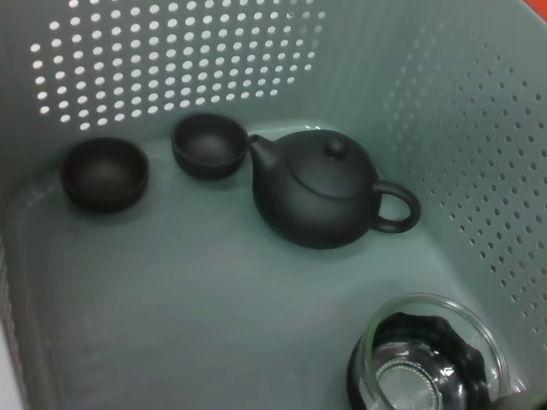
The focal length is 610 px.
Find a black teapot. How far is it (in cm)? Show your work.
Pixel: (317, 188)
Edges: (254, 194), (395, 184)
Size in the image = sqrt((395 - 254)**2 + (194 - 184)**2) = 141 px
Real size ~ 9.1 cm
Depth = focal length * real size / size in the image = 610 * 9.1 / 141 = 39.4 cm
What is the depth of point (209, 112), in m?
0.39
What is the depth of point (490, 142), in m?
0.35
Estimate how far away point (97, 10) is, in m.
0.30
